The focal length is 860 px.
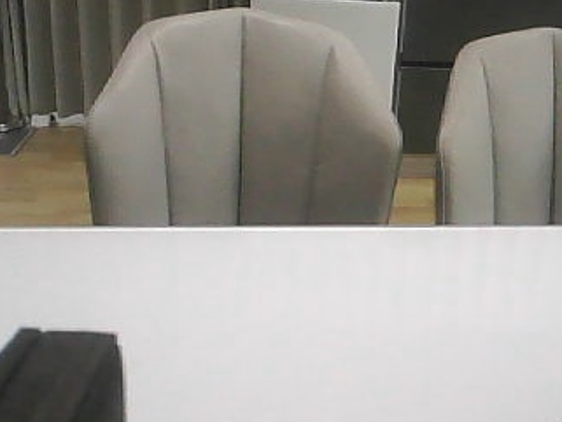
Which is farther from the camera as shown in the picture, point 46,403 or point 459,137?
point 459,137

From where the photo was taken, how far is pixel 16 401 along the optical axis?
0.100 m

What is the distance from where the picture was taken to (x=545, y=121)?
1428 mm

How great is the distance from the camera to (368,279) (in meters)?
0.835

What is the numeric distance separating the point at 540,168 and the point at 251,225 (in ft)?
1.642

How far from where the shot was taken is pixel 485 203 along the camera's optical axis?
138.6 cm

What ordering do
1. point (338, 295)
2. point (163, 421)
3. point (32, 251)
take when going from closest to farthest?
point (163, 421), point (338, 295), point (32, 251)

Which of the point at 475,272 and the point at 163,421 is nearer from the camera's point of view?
the point at 163,421

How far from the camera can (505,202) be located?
4.653 feet

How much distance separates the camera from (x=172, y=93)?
1380 millimetres

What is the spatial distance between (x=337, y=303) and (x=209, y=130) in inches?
26.92

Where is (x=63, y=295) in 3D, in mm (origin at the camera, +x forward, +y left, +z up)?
(792, 191, -74)

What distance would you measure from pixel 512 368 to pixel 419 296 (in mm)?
138

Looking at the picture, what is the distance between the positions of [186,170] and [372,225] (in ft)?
1.021

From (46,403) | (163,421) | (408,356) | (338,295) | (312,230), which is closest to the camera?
(46,403)

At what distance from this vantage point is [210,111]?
4.621 ft

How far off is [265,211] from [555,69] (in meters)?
0.554

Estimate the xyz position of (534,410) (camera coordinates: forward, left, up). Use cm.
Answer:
(62.7, -18.9, -14.9)

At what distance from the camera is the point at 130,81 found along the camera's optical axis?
1.334 meters

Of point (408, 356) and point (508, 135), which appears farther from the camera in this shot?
point (508, 135)

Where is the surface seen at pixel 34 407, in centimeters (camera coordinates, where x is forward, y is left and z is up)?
(9.9, 2.7, -2.2)

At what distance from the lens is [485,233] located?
0.954m

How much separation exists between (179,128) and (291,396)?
0.815 m
